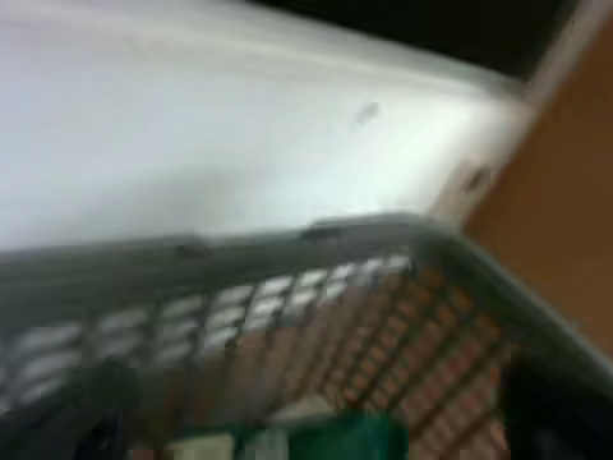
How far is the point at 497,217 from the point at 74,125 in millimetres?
891

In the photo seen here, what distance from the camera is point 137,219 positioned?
13.14 inches

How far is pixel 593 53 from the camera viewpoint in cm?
76.3

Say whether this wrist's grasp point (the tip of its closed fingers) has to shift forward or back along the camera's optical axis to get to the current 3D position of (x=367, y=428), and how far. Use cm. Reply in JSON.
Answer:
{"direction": "forward", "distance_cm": 17.8}

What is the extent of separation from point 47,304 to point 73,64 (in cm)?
13.3

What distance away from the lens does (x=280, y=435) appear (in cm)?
27.1

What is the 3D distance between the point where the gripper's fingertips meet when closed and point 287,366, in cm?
32.7

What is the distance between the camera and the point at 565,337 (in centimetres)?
32.4

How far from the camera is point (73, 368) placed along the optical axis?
24.5 centimetres

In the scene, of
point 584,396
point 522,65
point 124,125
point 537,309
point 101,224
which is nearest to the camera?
point 584,396

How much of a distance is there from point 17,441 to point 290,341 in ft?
1.074

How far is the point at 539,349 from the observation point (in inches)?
13.18

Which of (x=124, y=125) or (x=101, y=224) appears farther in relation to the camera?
(x=101, y=224)

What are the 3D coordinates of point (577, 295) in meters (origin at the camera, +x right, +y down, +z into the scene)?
(0.569, 0.138, 0.834)

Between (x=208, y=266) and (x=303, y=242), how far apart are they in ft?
0.249

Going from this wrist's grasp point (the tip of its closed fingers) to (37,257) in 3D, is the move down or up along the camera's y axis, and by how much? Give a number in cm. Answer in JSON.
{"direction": "up", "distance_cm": 2.0}

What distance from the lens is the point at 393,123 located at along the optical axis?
0.495 m

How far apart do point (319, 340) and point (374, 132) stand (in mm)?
242

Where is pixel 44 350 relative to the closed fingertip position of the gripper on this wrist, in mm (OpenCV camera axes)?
(-143, 30, 130)

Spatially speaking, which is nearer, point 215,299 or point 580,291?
point 215,299

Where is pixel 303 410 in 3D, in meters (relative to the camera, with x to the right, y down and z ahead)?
(-0.003, 0.187, 0.428)

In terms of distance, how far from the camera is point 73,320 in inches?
8.87

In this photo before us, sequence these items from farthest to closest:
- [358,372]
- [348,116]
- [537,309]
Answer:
[358,372], [348,116], [537,309]

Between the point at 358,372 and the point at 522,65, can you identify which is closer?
the point at 358,372

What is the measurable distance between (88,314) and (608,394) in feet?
1.193

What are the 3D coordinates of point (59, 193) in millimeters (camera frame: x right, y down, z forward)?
(-162, -24, 279)

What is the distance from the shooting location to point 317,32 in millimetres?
381
